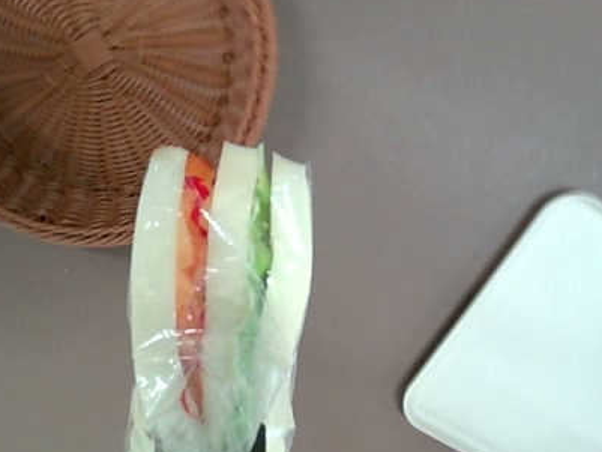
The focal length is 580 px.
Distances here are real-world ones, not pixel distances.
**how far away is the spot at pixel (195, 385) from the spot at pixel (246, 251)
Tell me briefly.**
Estimated: 0.037 m.

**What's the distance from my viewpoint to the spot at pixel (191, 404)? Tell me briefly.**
Close to 0.129 m.

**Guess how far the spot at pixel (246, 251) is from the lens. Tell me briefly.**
0.151 m.

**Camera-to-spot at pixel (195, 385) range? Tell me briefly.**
About 0.131 m.

